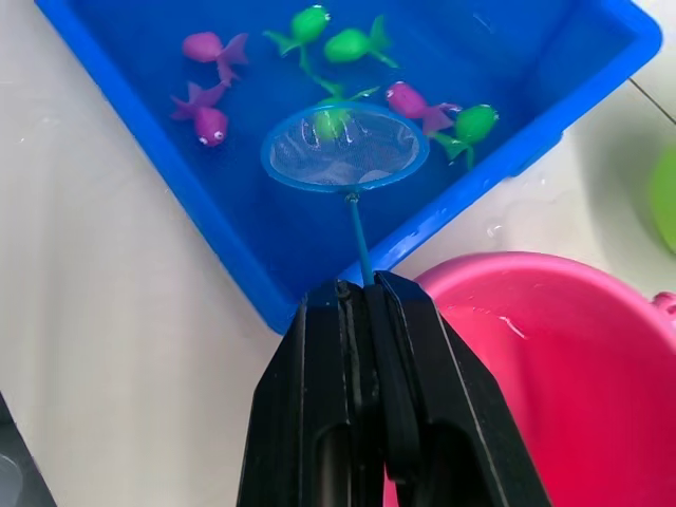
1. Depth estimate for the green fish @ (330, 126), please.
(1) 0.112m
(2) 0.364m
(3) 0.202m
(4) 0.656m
3
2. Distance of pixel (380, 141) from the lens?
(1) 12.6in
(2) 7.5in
2
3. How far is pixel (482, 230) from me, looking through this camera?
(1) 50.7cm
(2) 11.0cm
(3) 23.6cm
3
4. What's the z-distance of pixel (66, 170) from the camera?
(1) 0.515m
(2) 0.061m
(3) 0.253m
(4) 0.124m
3
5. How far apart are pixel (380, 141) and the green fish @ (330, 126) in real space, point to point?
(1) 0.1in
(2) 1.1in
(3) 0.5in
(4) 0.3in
2
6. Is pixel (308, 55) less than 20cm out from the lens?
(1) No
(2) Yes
1
